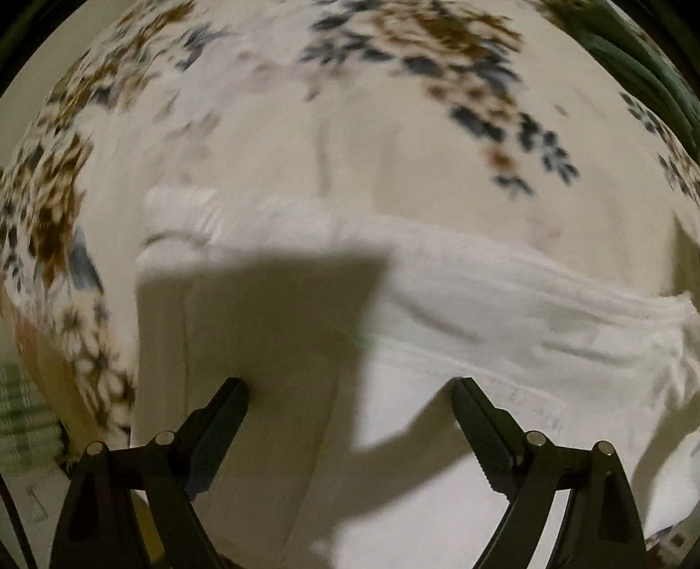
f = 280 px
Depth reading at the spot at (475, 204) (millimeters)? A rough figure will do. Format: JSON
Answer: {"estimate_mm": 96}
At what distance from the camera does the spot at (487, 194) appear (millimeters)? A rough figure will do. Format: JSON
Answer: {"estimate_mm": 97}
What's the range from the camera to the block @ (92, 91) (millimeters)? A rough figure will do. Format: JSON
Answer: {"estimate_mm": null}
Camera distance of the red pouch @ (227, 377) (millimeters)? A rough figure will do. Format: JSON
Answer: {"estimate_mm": null}
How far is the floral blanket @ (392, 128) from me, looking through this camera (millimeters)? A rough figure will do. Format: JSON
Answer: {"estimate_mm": 103}
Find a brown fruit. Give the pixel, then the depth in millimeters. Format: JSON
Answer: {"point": null, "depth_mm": null}
